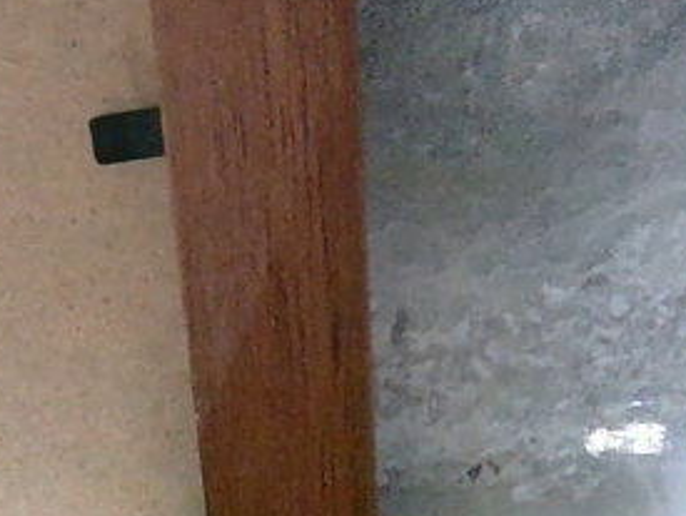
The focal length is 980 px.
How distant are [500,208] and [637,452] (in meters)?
0.030

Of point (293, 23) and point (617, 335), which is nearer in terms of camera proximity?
point (293, 23)

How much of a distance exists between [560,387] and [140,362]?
42 mm

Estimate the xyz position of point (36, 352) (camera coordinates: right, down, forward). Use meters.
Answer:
(-0.031, 0.010, 0.097)

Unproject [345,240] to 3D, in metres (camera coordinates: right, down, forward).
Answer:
(0.000, -0.001, 0.079)

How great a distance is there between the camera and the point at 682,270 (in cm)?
9.3

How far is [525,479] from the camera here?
0.101m

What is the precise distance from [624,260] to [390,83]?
2.8 centimetres

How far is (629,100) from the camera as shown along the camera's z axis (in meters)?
0.087

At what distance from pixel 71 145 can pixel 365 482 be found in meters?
0.041

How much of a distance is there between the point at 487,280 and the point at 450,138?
0.014m

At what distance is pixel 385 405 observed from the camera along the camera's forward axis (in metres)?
0.099

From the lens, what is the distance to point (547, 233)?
92 millimetres

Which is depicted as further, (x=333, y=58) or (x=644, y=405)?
(x=644, y=405)

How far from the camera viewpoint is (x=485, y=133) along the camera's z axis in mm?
89

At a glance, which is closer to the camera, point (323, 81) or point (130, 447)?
point (323, 81)

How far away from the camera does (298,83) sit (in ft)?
0.247

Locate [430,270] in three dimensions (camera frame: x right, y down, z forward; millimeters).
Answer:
(8, 1, 93)

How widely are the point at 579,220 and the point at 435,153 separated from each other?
0.59 inches

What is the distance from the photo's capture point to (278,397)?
0.084 meters

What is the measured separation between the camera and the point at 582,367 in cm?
9.7
